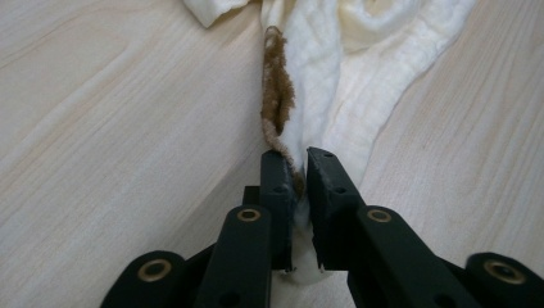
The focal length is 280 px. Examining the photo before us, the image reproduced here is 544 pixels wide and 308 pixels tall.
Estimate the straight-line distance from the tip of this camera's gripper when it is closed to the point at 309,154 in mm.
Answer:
22

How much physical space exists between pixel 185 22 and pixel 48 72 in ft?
0.205

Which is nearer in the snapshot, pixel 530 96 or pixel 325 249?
pixel 325 249

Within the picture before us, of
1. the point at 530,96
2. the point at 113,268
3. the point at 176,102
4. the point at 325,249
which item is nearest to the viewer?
the point at 325,249

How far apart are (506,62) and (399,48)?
0.203 feet

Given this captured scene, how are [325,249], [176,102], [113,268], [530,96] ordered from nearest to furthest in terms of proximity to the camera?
[325,249] → [113,268] → [176,102] → [530,96]

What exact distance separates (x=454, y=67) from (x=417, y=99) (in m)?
0.032

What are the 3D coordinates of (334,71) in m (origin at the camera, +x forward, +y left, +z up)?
(0.114, -0.025, 0.034)

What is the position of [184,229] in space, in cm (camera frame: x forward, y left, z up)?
(10.6, 3.3, -2.8)

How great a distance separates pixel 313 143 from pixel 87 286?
9.4 cm

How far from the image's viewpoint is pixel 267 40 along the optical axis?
109 millimetres

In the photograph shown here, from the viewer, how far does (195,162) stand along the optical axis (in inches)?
4.47

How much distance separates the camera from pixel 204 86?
124mm

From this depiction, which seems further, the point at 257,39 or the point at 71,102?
the point at 257,39

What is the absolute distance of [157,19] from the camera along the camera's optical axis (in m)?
0.131

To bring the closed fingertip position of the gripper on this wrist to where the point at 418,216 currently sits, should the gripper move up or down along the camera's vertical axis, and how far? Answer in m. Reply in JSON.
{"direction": "down", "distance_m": 0.019}

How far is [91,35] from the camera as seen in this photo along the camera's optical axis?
0.125m

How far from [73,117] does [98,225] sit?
0.046 metres

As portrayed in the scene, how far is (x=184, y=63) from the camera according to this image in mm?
126

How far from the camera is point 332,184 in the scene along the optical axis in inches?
2.98

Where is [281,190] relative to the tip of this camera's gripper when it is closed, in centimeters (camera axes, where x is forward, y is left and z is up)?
(-3.6, 0.7, -0.3)

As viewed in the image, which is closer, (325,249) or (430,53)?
(325,249)

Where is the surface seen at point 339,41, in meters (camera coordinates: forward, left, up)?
(0.120, -0.029, 0.049)

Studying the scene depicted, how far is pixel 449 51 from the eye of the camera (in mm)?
148

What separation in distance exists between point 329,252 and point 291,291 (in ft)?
0.098

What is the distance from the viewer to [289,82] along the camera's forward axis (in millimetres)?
97

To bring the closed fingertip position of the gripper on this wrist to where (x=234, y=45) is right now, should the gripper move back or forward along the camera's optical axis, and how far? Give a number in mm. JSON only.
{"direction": "forward", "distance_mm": 18}
